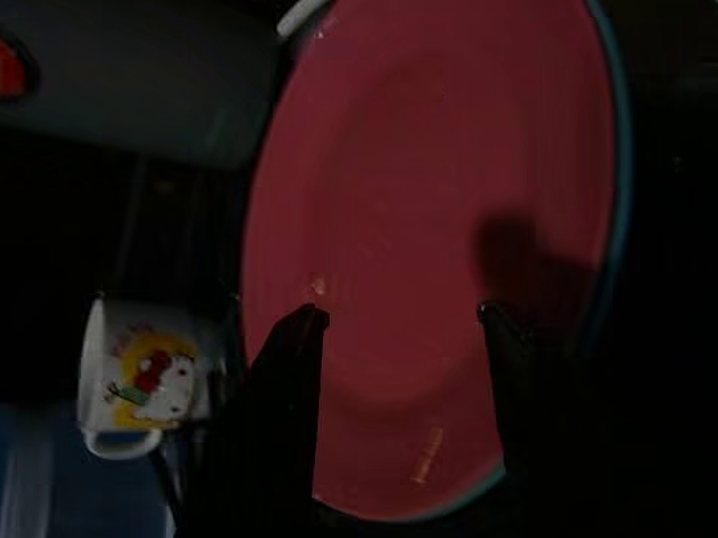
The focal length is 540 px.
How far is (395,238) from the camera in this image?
22.1 centimetres

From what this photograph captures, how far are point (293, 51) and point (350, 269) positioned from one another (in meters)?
0.203

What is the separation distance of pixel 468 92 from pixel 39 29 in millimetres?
235

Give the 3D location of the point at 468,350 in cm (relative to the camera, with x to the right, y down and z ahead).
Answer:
(3.5, 2.6, 17.5)

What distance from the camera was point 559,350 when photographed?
86 mm

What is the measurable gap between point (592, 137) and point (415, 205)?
93 mm

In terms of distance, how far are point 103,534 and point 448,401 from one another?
12.02 inches

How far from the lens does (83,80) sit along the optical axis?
0.986 ft

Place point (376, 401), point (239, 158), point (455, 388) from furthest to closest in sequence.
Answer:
point (239, 158) > point (376, 401) > point (455, 388)

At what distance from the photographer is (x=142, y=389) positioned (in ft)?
1.095

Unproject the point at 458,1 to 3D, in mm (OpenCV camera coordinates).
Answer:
(34, -91, 180)

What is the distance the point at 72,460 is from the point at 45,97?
23.9 centimetres

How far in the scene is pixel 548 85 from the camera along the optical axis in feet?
0.472

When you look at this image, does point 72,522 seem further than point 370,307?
Yes

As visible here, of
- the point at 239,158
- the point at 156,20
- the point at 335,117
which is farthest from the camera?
the point at 239,158

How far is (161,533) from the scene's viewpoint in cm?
38.3

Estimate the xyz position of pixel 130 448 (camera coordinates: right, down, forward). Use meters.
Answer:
(-0.158, 0.124, 0.380)

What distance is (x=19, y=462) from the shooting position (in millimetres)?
354

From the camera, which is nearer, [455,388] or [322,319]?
[322,319]

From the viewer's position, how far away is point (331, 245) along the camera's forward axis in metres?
0.263

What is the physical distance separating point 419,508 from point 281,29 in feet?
1.073

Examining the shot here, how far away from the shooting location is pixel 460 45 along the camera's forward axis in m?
0.185

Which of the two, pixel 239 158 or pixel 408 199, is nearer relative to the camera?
pixel 408 199
